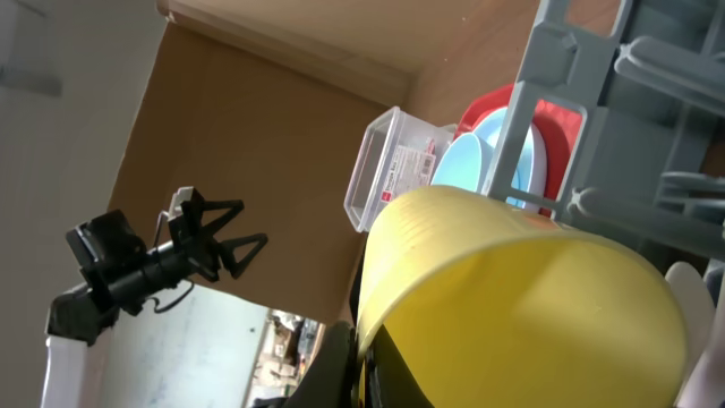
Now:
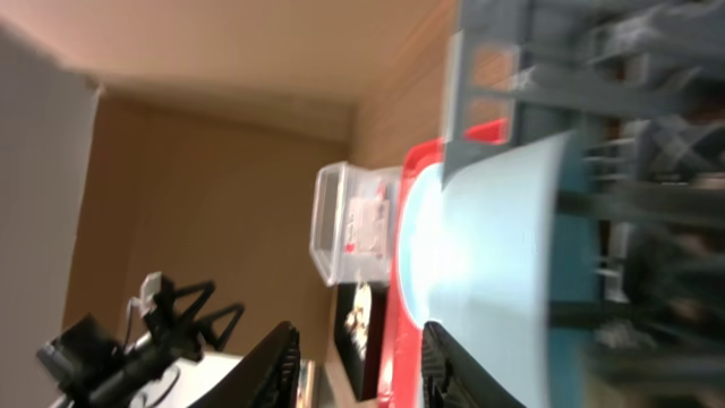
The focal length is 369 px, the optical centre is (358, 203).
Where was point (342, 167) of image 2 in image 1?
[394, 111]
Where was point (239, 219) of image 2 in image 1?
[278, 168]
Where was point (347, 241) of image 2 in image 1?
[384, 189]
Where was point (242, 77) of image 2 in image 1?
[308, 24]
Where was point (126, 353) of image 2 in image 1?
[148, 253]
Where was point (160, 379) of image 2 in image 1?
[174, 287]
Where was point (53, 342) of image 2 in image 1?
[82, 227]
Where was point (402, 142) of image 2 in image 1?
[462, 101]
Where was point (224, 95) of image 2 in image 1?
[286, 43]
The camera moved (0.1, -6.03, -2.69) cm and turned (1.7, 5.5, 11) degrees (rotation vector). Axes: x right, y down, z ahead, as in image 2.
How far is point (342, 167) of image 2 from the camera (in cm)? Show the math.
Same point in image 1: (394, 111)
Lens distortion: small
Corrected for the turn = (394, 111) rotated by (-1.7, -5.5, -11) degrees = (342, 121)
Shift in y = 121 - 167 = -46 px
Pixels from centre = 121 - 203 = -82 px
Depth = (focal length * move down - pixels from centre * move ahead) / shift = (369 * (-6.03) - (-82) * (-2.69)) / (-46) = (-2225.07 - 220.58) / (-46) = -2445.65 / (-46) = 53.2 cm
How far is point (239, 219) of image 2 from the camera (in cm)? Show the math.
Same point in image 1: (278, 168)
Lens distortion: small
Corrected for the turn = (278, 168) rotated by (-1.7, -5.5, -11) degrees = (236, 198)
Shift in y = 198 - 219 = -21 px
Pixels from centre = 198 - 203 = -5 px
Depth = (focal length * move down - pixels from centre * move ahead) / shift = (369 * (-6.03) - (-5) * (-2.69)) / (-21) = (-2225.07 - 13.45) / (-21) = -2238.52 / (-21) = 106.6 cm
